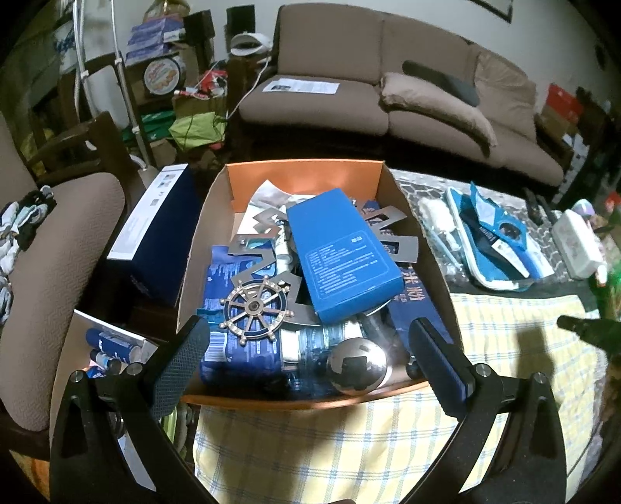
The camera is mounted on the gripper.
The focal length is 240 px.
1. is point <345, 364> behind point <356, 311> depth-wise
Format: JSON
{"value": false}
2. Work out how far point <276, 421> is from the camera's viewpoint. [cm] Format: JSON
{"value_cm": 20.0}
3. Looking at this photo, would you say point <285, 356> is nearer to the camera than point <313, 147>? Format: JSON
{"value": true}
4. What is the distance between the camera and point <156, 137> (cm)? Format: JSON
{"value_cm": 105.3}
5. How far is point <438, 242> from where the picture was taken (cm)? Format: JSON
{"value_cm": 36.0}
